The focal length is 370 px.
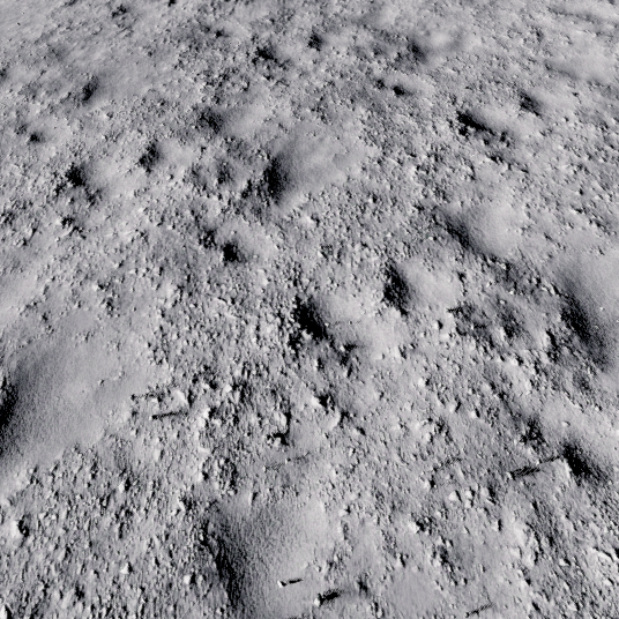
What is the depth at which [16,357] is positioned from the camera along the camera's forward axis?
13.1 ft

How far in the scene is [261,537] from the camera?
10.0 ft

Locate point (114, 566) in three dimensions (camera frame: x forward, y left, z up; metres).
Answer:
(3.04, 1.54, -2.05)

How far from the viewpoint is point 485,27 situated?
694 centimetres

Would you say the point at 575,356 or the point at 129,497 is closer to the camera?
the point at 129,497

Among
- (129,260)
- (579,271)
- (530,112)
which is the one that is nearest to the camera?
(579,271)

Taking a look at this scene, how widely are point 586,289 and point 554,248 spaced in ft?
1.94

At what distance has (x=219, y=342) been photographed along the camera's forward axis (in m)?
3.95

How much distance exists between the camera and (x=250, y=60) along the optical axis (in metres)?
6.91

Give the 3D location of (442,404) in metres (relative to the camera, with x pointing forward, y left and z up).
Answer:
(3.46, -1.28, -0.91)

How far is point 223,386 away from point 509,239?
3.69m

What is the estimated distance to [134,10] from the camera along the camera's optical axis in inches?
332

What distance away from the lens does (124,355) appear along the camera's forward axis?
13.0 feet

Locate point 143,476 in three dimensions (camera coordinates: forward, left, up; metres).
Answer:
(3.36, 1.46, -1.48)

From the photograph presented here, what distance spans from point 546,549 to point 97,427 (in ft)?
13.3

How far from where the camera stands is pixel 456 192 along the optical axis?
15.7ft

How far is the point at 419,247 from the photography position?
438cm

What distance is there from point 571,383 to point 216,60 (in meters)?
7.72

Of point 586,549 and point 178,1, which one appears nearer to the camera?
point 586,549

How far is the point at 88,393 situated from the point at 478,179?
5.27 m

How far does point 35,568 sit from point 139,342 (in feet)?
6.56

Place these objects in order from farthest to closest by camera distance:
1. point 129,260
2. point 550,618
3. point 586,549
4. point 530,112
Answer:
point 530,112 → point 129,260 → point 586,549 → point 550,618

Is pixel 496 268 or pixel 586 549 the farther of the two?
pixel 496 268
